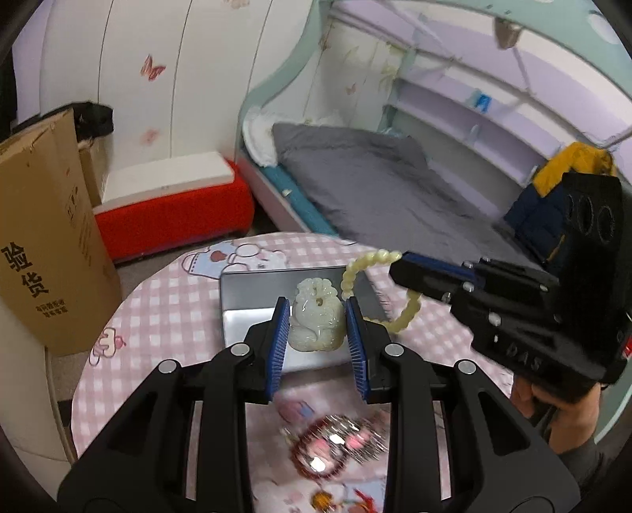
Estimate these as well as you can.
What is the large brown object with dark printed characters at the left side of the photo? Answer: A cardboard box
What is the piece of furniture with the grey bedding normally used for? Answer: It is normally used for sleeping or resting.
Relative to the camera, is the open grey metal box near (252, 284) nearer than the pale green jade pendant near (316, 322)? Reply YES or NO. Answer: NO
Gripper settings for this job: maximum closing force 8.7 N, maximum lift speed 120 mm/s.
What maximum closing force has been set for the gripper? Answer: The maximum closing force has been set to 8.7 N.
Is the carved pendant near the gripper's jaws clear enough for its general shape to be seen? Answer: Yes, the pendant is clear enough for its general shape to be seen.
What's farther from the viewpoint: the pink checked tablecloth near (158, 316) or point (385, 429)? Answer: pink checked tablecloth near (158, 316)
